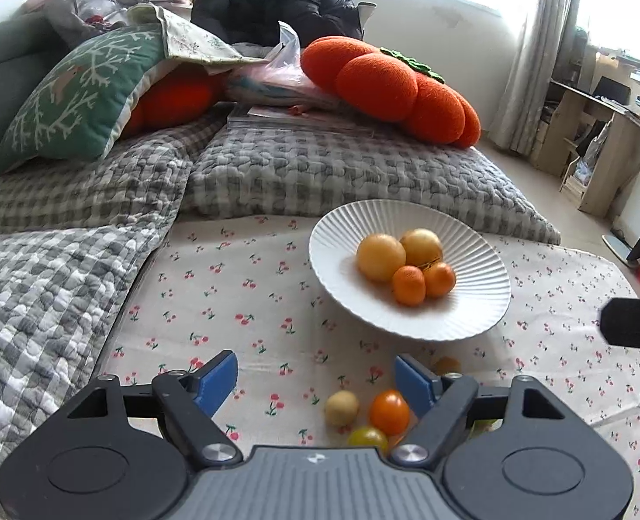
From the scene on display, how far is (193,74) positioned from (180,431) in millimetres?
608

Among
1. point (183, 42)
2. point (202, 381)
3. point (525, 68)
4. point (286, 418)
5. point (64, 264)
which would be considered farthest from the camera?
point (525, 68)

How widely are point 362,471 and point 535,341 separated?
344 millimetres

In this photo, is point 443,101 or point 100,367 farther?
point 443,101

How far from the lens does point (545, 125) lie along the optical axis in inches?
69.55

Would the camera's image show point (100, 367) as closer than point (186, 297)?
Yes

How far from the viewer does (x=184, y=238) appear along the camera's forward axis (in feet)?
1.227

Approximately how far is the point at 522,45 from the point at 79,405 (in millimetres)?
2623

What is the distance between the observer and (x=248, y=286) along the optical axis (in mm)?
323

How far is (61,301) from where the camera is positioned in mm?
220

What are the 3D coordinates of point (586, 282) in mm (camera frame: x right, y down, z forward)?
(431, 26, 395)

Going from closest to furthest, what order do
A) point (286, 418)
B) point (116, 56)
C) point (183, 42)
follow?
point (286, 418) → point (116, 56) → point (183, 42)

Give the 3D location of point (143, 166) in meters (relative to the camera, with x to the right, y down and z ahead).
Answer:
(-0.228, -0.127, 0.370)

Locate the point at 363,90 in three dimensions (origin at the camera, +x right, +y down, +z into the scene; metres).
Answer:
(0.067, -0.261, 0.450)

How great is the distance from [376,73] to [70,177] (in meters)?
0.482

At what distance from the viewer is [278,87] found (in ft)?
1.823

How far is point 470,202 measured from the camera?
0.431 meters

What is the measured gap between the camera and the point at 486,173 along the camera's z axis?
466 millimetres

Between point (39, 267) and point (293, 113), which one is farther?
point (293, 113)

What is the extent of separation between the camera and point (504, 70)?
1801mm

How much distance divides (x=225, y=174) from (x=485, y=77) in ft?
7.610

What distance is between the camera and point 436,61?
6.113 ft

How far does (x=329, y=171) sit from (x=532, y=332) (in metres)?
0.318
